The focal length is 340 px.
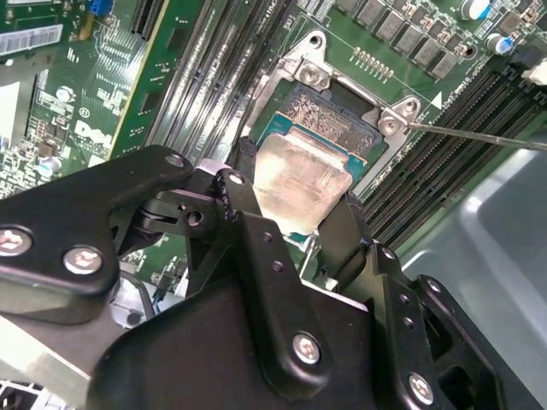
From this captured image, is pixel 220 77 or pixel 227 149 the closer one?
pixel 220 77

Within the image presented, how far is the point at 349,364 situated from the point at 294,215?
88 millimetres

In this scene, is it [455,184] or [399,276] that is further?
[455,184]

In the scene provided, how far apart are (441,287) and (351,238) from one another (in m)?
0.035

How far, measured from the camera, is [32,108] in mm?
171

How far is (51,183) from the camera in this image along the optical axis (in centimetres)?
7.2

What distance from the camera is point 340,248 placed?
136 mm

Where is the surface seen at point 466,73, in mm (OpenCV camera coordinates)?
(90, -60, 155)

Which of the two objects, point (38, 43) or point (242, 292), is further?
point (38, 43)

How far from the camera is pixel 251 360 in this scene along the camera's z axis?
2.44 inches

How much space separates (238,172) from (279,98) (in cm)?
6.2

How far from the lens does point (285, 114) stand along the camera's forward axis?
0.543ft

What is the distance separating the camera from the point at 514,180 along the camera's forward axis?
0.571ft

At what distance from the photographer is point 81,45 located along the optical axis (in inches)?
6.07

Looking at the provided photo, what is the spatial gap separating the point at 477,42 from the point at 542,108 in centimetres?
4.8

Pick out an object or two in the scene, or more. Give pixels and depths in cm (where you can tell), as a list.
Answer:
- cpu (295, 179): 14.5 cm
- thin metal lever rod (479, 137)

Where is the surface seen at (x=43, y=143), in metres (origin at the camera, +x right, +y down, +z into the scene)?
(-0.121, -0.032, 0.178)

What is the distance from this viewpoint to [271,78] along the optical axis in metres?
0.158
